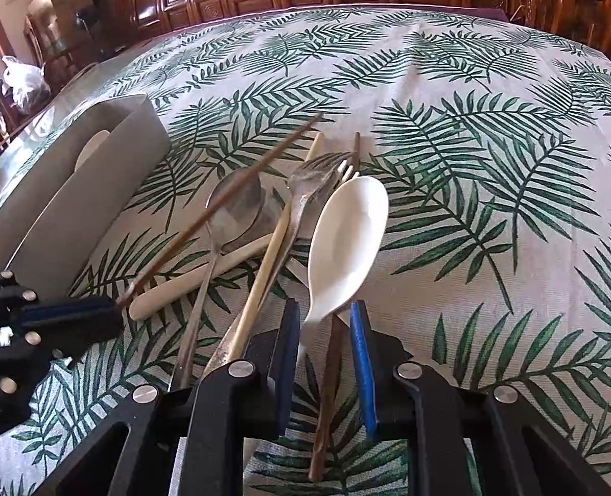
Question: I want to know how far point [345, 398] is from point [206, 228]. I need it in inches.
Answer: 4.8 inches

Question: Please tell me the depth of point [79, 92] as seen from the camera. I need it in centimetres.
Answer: 55.0 centimetres

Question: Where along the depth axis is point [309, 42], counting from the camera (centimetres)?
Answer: 34.1 centimetres

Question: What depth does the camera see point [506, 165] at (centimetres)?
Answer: 17.0 centimetres

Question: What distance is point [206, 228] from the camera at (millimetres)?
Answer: 181 millimetres

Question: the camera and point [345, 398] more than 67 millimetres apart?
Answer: yep

